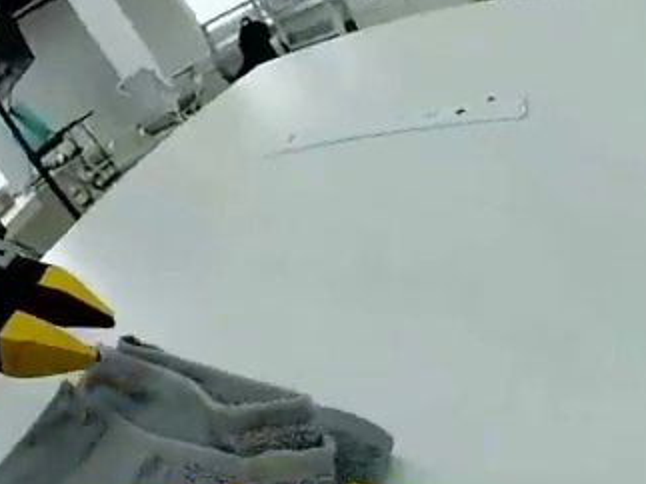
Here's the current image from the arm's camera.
**Question:** Determine whether the surface at x=13, y=201 is located at a distance greater than 500 cm from the camera.
[1] No [2] Yes
**Answer:** 1

**Question:** am i right that the surface at x=561, y=43 is further from camera than the surface at x=535, y=245
[1] No [2] Yes
**Answer:** 2

**Question:** Relative to the camera, is the surface at x=293, y=381 nearer than the surface at x=207, y=95?
[1] No [2] Yes
**Answer:** 2

